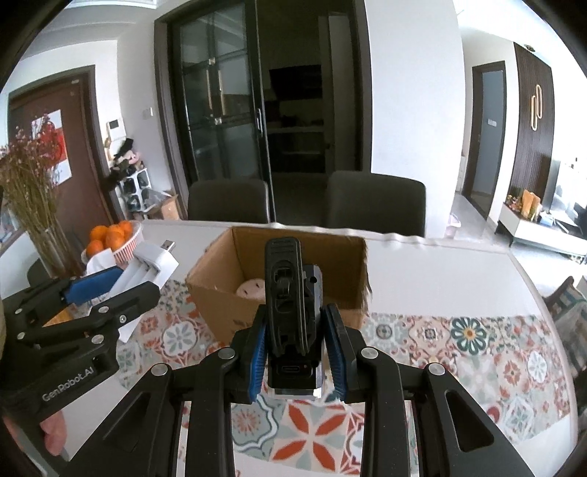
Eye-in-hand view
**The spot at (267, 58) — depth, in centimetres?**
230.6 centimetres

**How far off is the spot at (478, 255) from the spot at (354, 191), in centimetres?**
48.0 centimetres

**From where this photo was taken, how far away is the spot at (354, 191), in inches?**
30.5 inches

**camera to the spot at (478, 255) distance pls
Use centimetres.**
50.3 centimetres

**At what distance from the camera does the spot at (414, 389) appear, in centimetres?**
6.1 centimetres

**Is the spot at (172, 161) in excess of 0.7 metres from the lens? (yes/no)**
yes

